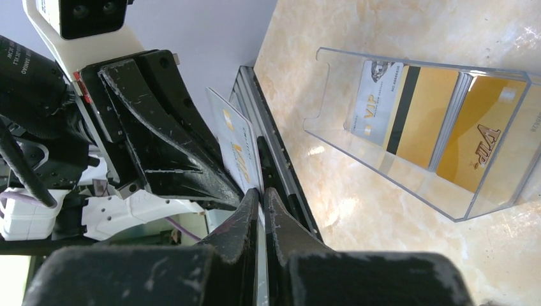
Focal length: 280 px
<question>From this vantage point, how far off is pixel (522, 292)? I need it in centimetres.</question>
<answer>About 19.6 cm</answer>
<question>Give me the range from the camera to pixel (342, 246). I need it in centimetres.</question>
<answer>About 36.9 cm</answer>
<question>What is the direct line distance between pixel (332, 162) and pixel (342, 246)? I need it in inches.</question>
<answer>About 4.5 in</answer>
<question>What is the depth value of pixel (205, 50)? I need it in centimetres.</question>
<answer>About 62.0 cm</answer>
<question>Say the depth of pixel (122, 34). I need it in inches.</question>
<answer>About 7.5 in</answer>
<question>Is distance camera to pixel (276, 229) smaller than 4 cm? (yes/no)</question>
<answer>No</answer>
